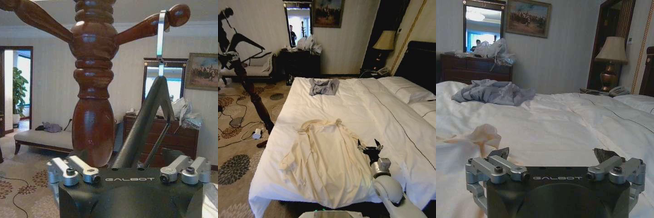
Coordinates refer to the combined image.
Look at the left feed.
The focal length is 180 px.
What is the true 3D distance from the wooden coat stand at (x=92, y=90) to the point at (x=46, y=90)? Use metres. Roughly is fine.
About 3.8m apart.

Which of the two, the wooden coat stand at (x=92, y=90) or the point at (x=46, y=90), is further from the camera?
Looks like the point at (x=46, y=90).

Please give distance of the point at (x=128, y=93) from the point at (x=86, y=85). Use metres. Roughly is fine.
My estimate is 3.1m.

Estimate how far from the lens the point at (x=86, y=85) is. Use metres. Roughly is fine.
About 0.3m from the camera.

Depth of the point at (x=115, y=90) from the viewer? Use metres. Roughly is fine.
It's roughly 3.4m from the lens.

